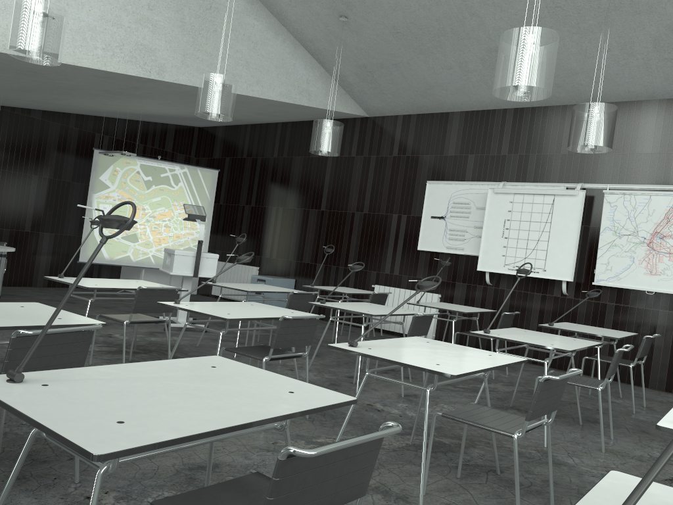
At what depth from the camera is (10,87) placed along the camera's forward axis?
6.84 m

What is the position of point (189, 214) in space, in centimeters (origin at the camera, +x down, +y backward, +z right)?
(-44, -682, -172)

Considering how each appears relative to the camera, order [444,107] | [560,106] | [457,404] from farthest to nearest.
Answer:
[444,107] > [560,106] > [457,404]

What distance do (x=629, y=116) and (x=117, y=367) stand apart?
6715mm

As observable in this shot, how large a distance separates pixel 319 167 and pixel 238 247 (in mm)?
2200

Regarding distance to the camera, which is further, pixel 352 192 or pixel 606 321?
pixel 352 192

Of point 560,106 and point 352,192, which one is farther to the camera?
point 352,192

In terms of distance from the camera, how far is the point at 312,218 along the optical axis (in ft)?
31.3

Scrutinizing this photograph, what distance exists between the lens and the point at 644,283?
6.48 m

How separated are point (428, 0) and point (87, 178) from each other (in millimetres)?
6413

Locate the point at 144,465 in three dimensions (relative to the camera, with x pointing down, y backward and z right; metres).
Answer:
(1.02, -2.80, -0.92)

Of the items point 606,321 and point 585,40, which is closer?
point 585,40

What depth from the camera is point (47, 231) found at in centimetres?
932

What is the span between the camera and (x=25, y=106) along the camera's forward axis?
343 inches

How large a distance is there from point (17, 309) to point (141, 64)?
12.4ft

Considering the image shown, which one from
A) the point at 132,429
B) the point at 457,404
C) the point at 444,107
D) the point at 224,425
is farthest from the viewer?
the point at 444,107

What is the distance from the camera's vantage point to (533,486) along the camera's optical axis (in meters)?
3.11

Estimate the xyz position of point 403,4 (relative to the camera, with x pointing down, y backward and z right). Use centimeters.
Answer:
(-273, -642, 74)

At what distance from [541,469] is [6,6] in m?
5.38

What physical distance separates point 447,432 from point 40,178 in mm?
7889

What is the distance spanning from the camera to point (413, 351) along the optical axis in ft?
9.76

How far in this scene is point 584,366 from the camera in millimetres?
6873

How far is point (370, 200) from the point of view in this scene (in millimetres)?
8888
